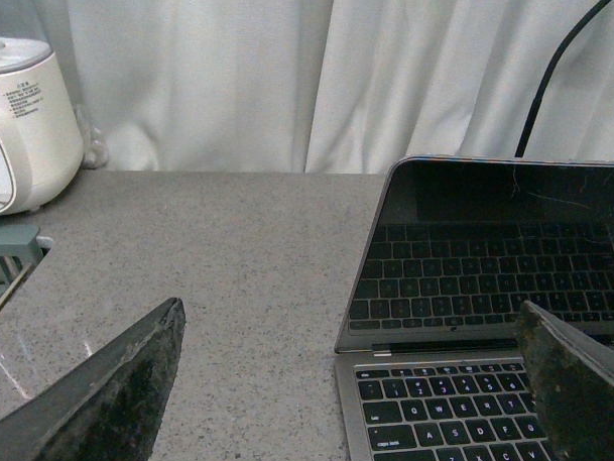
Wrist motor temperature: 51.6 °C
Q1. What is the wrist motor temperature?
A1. 51.6 °C

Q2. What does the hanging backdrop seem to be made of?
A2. It seems to be made of fabric.

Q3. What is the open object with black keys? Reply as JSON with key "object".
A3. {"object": "laptop"}

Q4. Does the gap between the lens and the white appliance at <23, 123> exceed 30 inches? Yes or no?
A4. no

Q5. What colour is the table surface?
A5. The table surface is grey.

